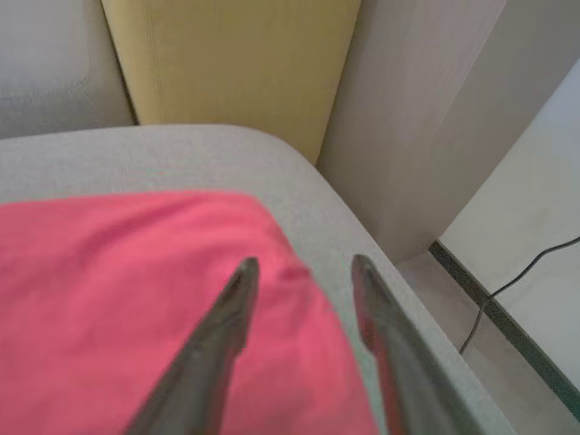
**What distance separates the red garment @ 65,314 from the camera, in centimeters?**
17

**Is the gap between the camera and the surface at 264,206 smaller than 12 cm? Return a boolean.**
false

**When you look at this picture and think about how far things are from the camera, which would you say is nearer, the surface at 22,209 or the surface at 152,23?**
surface at 22,209

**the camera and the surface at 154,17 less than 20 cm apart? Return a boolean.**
false

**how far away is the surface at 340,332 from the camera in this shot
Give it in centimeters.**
18

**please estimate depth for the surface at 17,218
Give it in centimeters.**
20

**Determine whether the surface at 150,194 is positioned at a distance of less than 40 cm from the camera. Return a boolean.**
true

